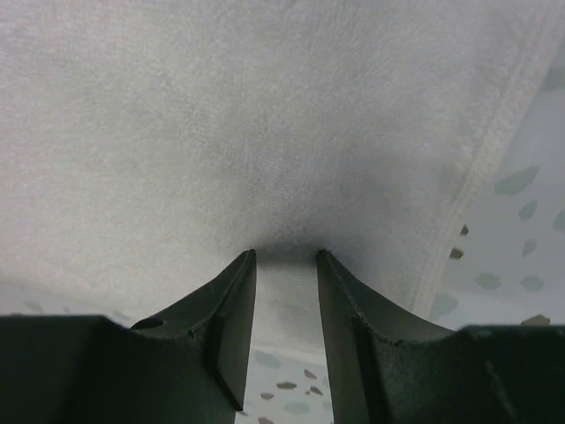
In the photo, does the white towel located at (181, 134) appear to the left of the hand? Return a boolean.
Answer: true
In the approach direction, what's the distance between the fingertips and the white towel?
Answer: Approx. 0.028 meters.
